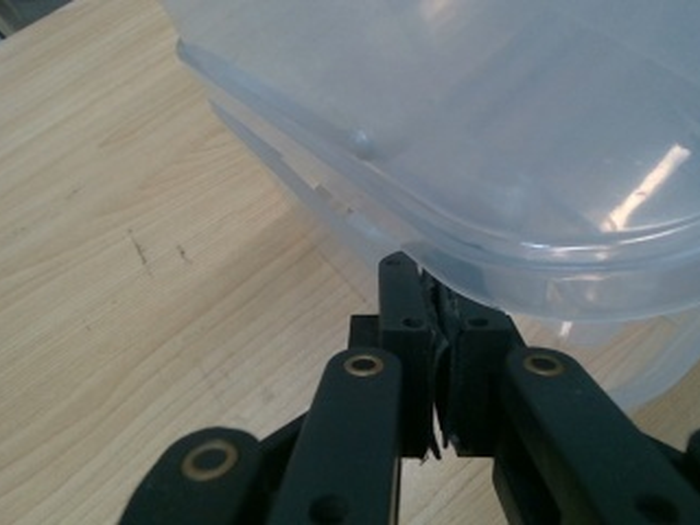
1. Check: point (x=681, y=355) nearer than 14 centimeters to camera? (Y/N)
N
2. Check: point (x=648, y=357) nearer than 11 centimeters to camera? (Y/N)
N
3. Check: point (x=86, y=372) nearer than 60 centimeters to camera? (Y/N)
Y
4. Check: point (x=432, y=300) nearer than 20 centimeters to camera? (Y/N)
Y
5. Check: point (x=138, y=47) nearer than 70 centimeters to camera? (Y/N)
Y
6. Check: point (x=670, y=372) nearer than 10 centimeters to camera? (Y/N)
N
